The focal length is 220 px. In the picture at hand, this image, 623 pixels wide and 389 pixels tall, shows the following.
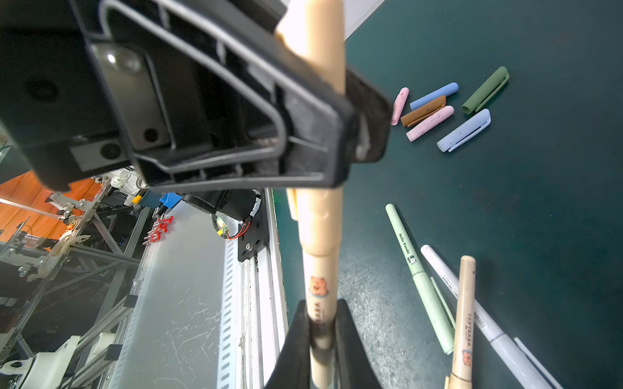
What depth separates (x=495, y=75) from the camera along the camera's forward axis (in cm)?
24.9

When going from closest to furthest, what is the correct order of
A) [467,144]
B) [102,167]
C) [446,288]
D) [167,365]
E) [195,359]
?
[102,167] < [446,288] < [467,144] < [195,359] < [167,365]

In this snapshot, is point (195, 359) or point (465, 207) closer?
point (465, 207)

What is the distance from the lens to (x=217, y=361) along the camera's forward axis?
1.041 feet

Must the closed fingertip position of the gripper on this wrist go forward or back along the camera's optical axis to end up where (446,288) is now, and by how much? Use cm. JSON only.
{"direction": "forward", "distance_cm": 10.1}

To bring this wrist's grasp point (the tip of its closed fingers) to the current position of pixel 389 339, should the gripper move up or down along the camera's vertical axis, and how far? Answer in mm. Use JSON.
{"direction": "down", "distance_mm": 82}

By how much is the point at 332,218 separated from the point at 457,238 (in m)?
0.191

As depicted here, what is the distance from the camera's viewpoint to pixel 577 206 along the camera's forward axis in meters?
0.170

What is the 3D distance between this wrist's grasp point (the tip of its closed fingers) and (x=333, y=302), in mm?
20

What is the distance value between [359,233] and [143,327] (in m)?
0.579

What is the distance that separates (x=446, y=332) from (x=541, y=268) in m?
0.084

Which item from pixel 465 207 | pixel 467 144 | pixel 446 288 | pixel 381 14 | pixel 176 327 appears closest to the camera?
pixel 446 288

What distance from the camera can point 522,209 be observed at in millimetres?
189

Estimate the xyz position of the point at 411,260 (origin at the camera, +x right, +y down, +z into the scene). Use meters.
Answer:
(0.085, 0.066, 0.212)

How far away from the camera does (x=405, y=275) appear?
0.220 meters

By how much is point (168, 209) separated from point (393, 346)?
892 mm

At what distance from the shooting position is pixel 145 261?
2.336 ft

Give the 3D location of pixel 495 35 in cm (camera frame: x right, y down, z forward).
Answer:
(22.6, -18.8, 28.8)

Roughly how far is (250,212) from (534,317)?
40.0 centimetres

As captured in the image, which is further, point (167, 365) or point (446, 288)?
point (167, 365)

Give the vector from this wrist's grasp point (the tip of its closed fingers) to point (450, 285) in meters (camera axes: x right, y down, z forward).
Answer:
(0.109, 0.028, 0.092)

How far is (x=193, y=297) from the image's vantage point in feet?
1.440

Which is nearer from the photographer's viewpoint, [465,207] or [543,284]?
[543,284]

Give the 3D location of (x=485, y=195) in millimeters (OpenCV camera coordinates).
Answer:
(155, 8, 210)

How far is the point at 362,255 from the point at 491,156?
6.52 inches

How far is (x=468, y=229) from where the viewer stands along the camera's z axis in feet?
0.676

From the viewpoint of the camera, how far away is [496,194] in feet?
0.674
